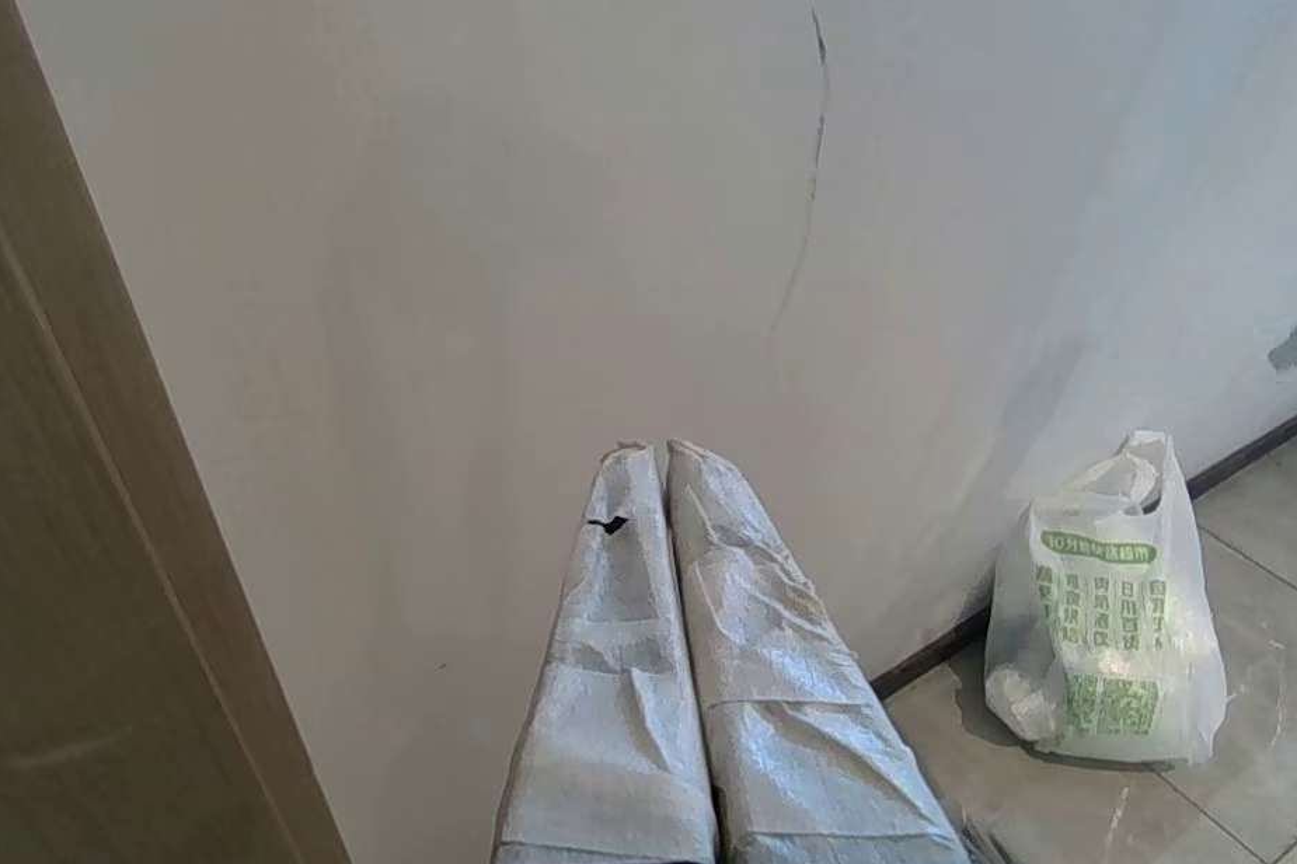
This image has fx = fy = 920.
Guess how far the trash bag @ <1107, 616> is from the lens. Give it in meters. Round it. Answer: That's 0.97 m.
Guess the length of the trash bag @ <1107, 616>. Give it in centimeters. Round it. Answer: It's 33 cm long.
